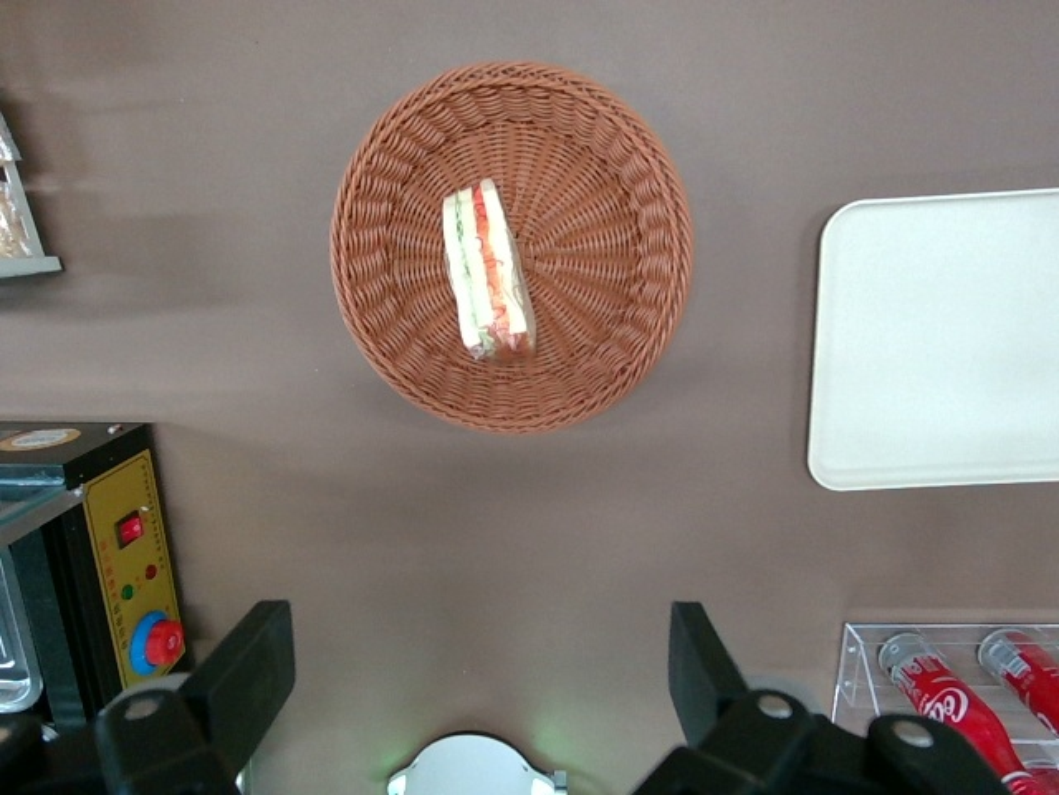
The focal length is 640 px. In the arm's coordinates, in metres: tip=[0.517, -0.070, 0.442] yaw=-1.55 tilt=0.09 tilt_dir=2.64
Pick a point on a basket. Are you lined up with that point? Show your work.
Basket: at (589, 186)
Spot straight below the gripper: (539, 347)
Gap right in the image: about 0.045 m
Gap up in the image: about 0.138 m
Image right, in the arm's axes = (cos(yaw), sin(yaw)) = (cos(-1.55), sin(-1.55)) = (0.021, -1.000)
Image up, in the arm's axes = (-sin(yaw), cos(yaw)) = (1.000, 0.021)
Move = gap right * image right + gap up * image up = 0.045 * (0.021, -1.000) + 0.138 * (1.000, 0.021) = (0.139, -0.042) m
Target = tip + move = (0.517, -0.070) + (0.139, -0.042) = (0.656, -0.112) m
Distance to move = sqrt(0.139^2 + (-0.042)^2) = 0.145 m
Lined up (within 0.02 m)? 0.145 >= 0.02, so no
